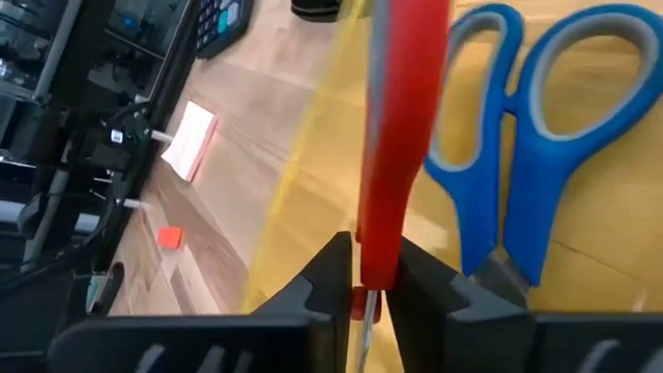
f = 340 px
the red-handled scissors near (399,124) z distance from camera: 0.051 m.
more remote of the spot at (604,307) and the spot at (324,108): The spot at (324,108).
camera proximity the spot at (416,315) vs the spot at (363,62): The spot at (416,315).
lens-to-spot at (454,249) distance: 0.138 m.
